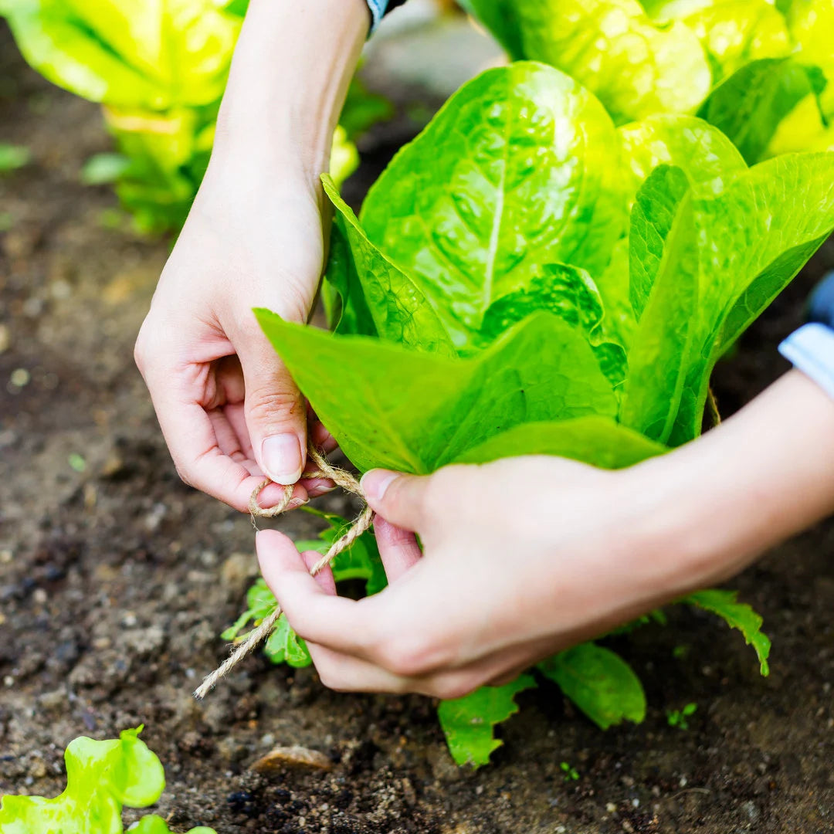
What is the distance between the camera and the crinkled leaf seen at (x=440, y=389)?

~0.466 metres.

I'd like the real length of the small pebble seen at (x=292, y=760), please.

~0.039 metres.

What's the depth of the small pebble seen at (x=292, y=760) in this frame?

~0.608 metres.

